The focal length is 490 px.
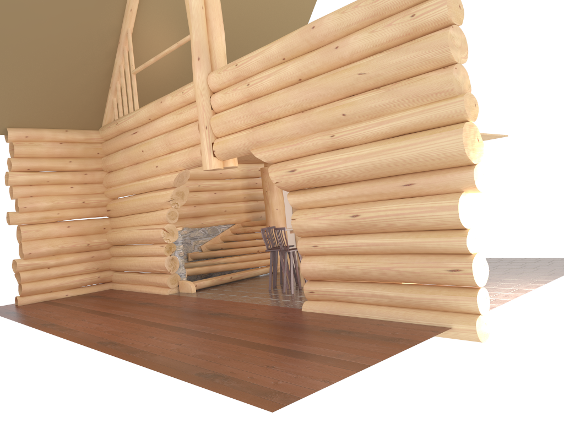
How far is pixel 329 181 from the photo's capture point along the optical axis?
24.3 feet

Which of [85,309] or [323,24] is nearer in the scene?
[323,24]

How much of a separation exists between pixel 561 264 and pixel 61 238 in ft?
38.4

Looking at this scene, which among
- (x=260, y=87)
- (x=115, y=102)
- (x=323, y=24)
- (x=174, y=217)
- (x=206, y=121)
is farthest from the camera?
(x=115, y=102)

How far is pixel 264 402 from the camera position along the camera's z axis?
13.7 ft

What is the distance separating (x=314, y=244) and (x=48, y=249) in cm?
797

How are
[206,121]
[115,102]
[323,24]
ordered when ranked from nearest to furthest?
[323,24] → [206,121] → [115,102]

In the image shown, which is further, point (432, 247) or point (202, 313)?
point (202, 313)

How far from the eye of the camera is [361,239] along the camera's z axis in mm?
7007

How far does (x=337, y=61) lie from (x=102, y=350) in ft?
17.3

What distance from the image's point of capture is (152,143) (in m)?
11.3

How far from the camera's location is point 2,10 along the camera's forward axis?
34.4ft

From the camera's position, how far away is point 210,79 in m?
9.45

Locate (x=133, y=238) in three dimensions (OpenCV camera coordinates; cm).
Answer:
(-371, 67, 1218)

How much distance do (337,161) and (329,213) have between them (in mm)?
815

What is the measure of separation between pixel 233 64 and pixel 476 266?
5566 mm

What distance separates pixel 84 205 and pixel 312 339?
9.20 meters

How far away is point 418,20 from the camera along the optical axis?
614 centimetres

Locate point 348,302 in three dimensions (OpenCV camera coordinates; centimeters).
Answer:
(100, 137, 731)

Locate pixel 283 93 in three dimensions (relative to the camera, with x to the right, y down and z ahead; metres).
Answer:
(0.02, -1.92, 7.96)

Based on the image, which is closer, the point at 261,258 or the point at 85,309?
the point at 85,309

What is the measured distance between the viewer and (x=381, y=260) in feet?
22.2

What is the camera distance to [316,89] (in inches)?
291
